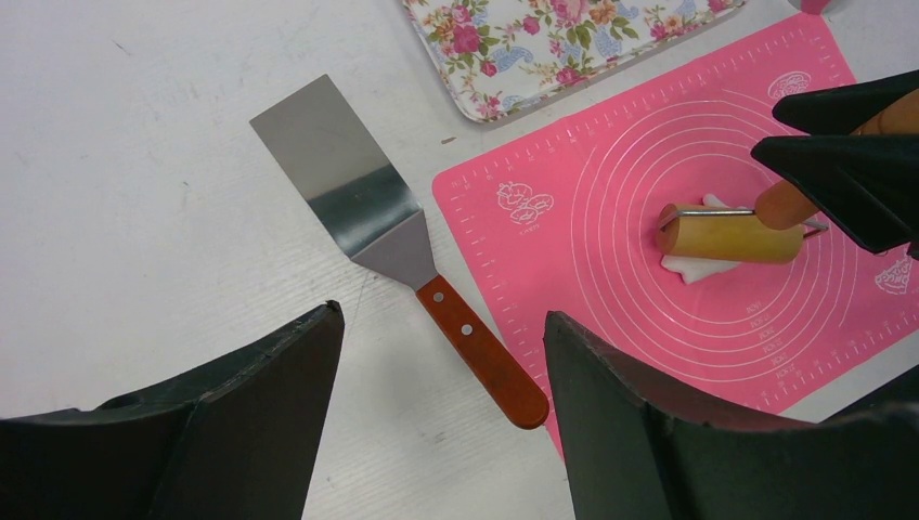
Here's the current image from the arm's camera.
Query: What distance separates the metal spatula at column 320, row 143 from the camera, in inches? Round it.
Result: approx. 14 inches
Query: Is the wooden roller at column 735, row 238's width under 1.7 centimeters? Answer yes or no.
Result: no
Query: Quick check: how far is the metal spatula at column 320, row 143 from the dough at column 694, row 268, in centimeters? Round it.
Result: approx. 31 centimeters
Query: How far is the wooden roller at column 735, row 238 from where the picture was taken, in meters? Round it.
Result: approx. 0.34 meters
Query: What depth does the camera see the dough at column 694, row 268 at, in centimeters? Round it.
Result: approx. 38 centimeters
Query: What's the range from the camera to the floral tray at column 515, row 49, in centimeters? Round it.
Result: approx. 39 centimeters
